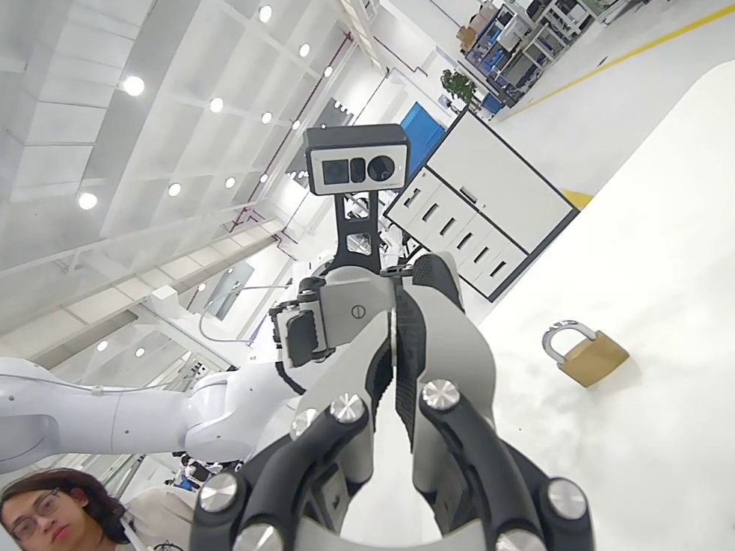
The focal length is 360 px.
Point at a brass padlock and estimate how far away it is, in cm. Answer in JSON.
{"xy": [597, 356], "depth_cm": 28.2}
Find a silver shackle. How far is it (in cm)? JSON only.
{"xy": [583, 329], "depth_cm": 28.4}
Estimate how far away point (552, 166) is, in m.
2.800
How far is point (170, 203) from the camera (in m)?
4.700
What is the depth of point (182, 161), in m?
4.375
